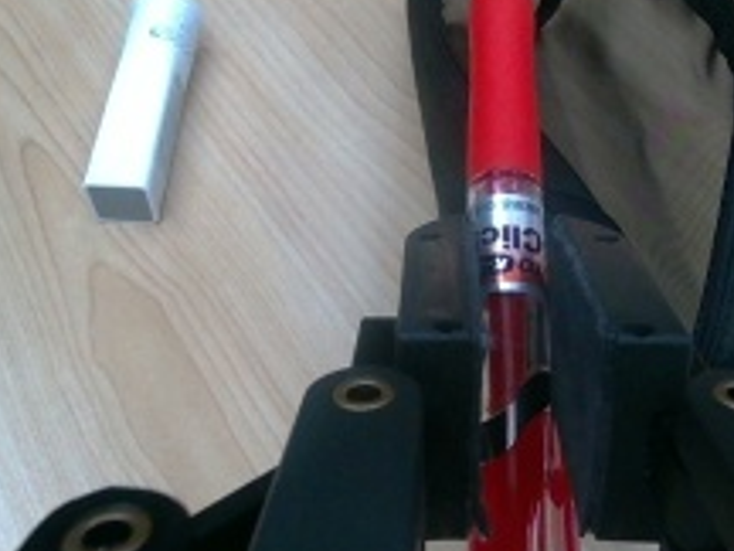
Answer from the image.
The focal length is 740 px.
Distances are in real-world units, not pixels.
<question>Pixel x=667, y=324 and pixel x=419, y=1: distance?</question>
<answer>Approximately 17.5cm.</answer>
<question>At what distance from the camera does pixel x=368, y=5 appear?</question>
<answer>Somewhere near 31.4cm.</answer>
<question>Farther one, pixel x=660, y=35 or pixel x=667, y=324?</question>
<answer>Pixel x=660, y=35 is further.</answer>
<question>what depth is pixel x=504, y=277 at</question>
<answer>About 11.5cm.</answer>
<question>Camera distance of pixel x=419, y=1?</question>
<answer>22.4cm.</answer>
